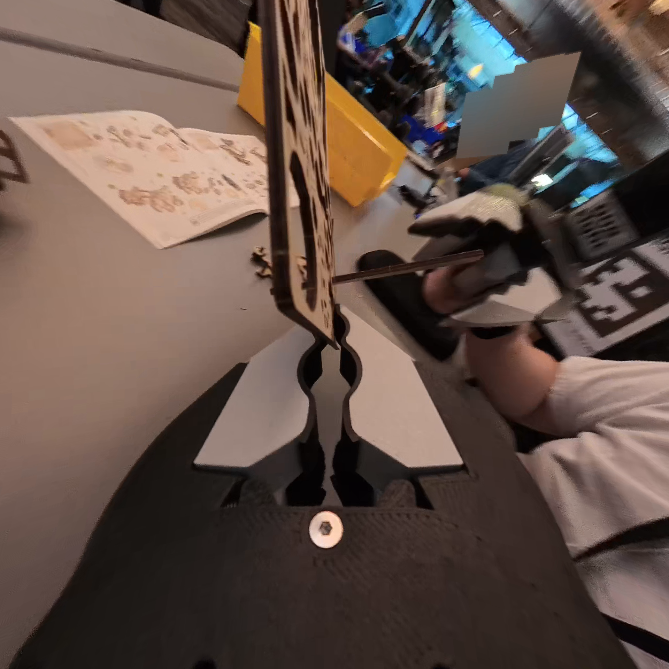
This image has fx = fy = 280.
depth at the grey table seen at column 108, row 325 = 17 centimetres
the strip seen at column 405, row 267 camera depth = 13 centimetres
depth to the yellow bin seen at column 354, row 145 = 45 centimetres
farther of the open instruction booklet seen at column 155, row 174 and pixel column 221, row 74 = pixel column 221, row 74
